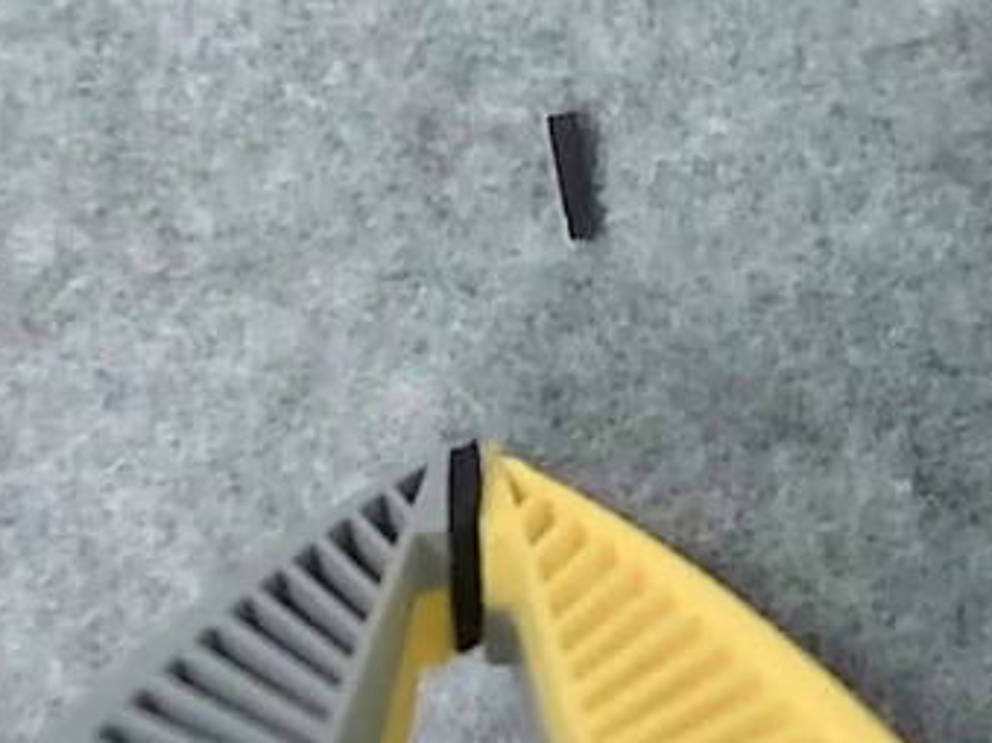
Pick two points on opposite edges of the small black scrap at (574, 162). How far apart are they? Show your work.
Actual size ≈ 1.3 cm
Opposite edges: (566, 112), (587, 239)
Apparent size = √((587 − 566)² + (239 − 112)²) = 129 px
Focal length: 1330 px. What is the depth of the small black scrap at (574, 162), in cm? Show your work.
Depth = focal length × actual size / apparent size = 1330 × 1.3 / 129 = 13.4 cm
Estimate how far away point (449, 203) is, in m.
0.14
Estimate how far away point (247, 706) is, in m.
0.10
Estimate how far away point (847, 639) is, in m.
0.13
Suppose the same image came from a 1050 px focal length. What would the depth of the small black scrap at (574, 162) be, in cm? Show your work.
Depth = focal length × actual size / apparent size = 1050 × 1.3 / 129 = 10.6 cm
